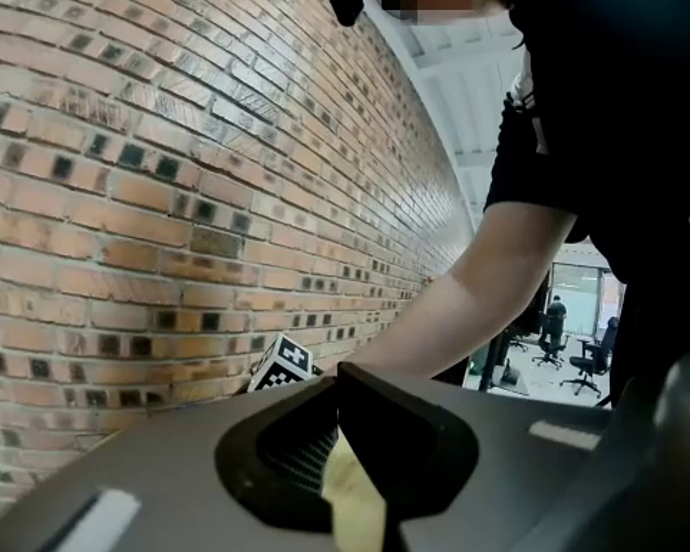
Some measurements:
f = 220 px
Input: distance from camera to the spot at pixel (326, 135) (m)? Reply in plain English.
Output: From where the picture was taken, the spot at pixel (326, 135) is about 0.652 m away.
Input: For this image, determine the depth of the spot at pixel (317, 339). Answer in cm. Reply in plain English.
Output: The camera sees the spot at pixel (317, 339) at a depth of 76.9 cm.
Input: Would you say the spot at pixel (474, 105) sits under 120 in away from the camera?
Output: yes
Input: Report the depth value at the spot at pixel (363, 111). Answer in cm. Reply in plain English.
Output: Seen from the camera, the spot at pixel (363, 111) lies at a depth of 79.5 cm.
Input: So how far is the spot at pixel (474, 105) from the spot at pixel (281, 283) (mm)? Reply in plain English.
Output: The 3D distance between the spot at pixel (474, 105) and the spot at pixel (281, 283) comes to 2591 mm.
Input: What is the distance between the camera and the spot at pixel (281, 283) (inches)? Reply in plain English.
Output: In camera coordinates, the spot at pixel (281, 283) has a depth of 23.8 in.
